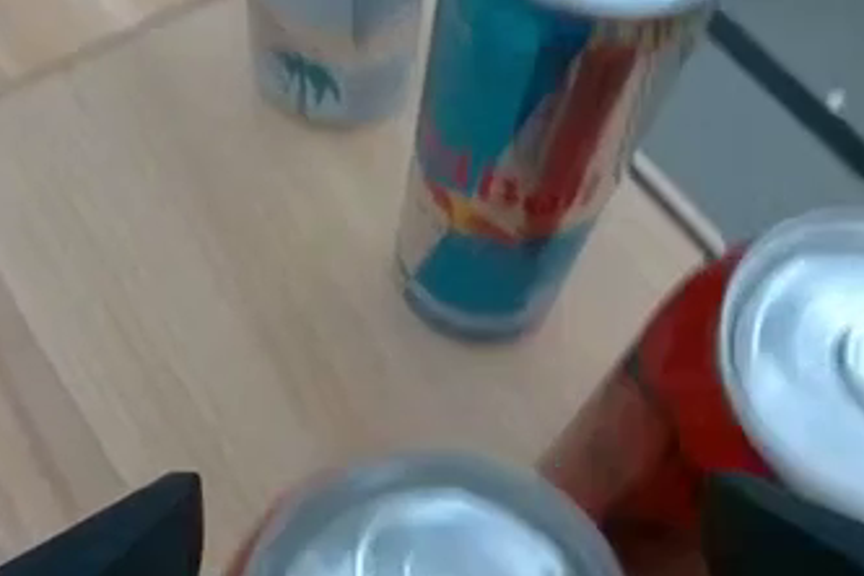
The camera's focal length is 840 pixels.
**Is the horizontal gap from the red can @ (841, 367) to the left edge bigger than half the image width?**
yes

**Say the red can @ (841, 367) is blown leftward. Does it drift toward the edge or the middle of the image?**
the middle

